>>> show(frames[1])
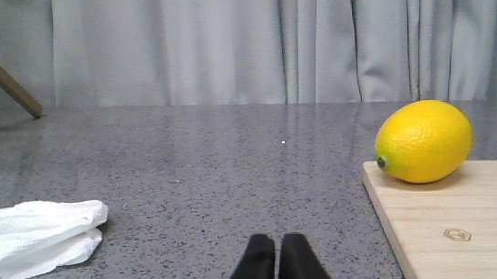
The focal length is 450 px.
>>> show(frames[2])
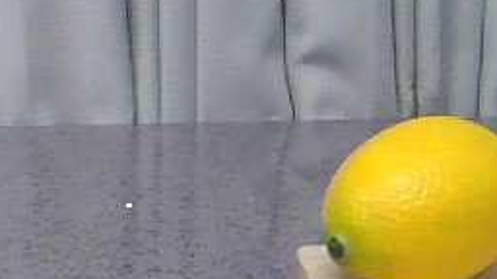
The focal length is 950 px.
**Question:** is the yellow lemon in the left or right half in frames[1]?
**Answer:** right

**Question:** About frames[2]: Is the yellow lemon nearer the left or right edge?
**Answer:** right

